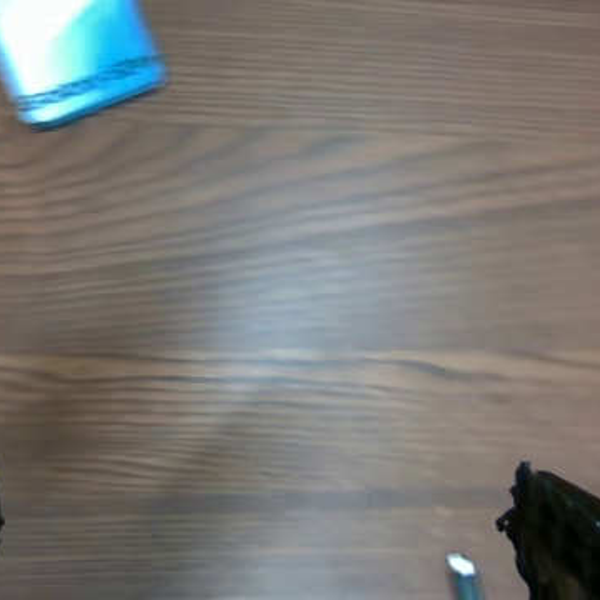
the phone left or right of hand ... Left
the phone up/down from approach axis (gripper frame) ... Up 6.7cm
the phone forward distance from tips along the gripper's axis ... 23.2cm
